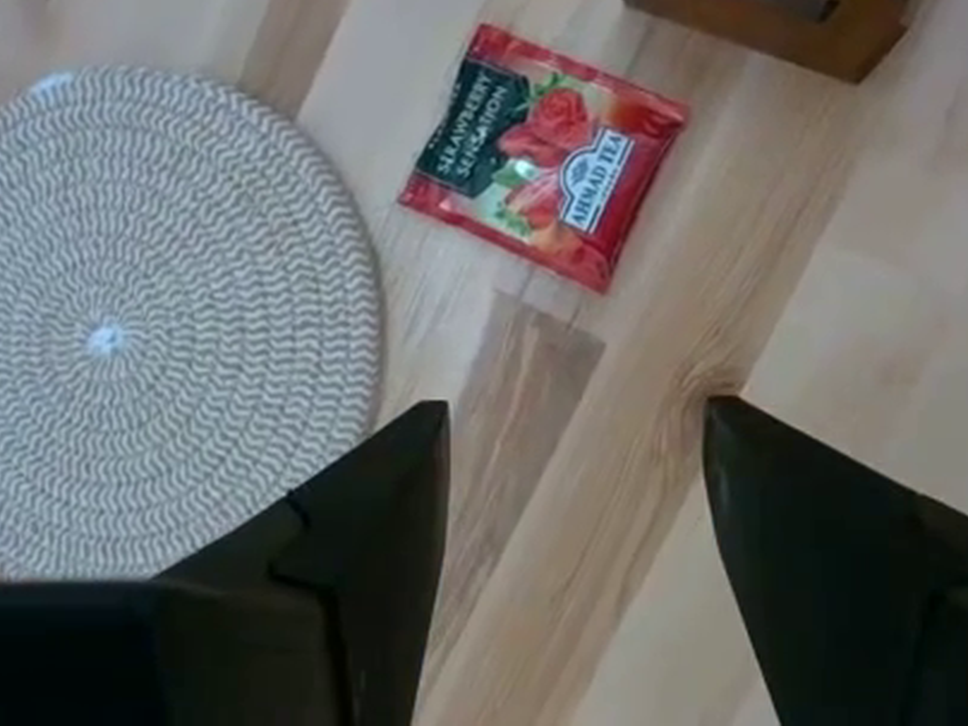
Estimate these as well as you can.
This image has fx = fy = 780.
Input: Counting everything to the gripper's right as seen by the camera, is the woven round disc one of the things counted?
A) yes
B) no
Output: B
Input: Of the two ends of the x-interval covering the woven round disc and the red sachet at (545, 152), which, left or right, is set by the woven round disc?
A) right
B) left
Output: B
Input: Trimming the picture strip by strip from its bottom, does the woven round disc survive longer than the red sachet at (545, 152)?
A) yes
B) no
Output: B
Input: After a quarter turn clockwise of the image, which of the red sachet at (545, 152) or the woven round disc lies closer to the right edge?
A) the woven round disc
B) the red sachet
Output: B
